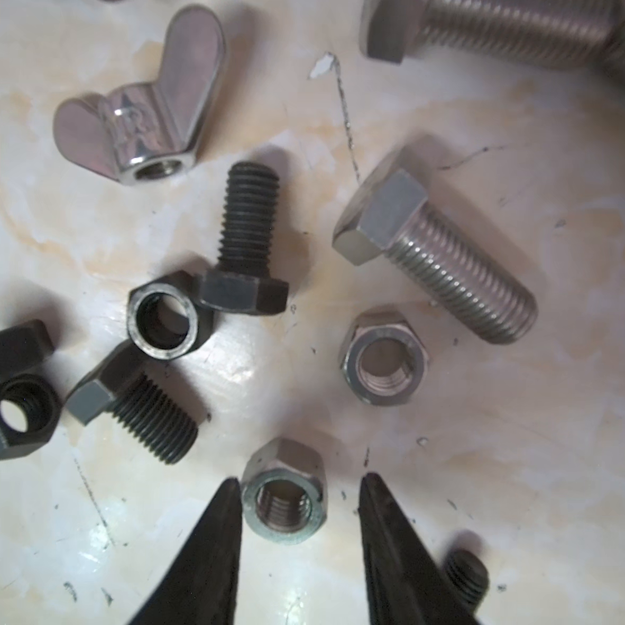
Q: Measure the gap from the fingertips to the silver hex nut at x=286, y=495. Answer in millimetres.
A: 15 millimetres, roughly.
